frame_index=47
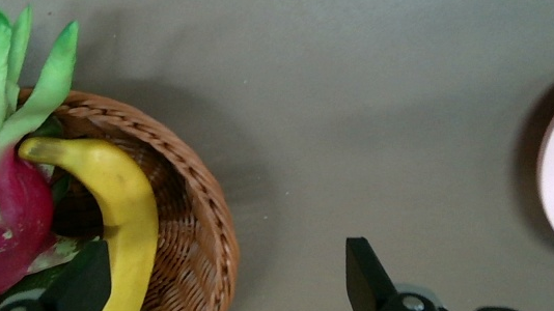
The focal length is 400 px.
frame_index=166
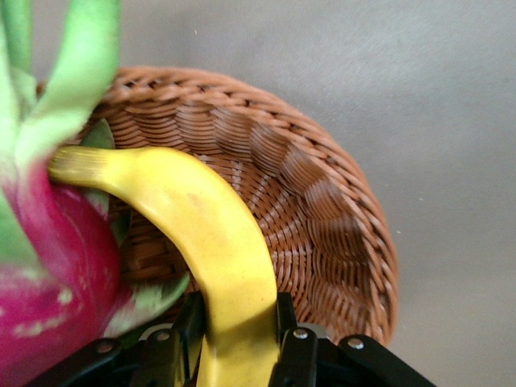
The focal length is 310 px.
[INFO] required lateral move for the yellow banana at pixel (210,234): left
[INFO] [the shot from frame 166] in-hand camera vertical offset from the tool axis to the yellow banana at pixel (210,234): 4.6 cm up
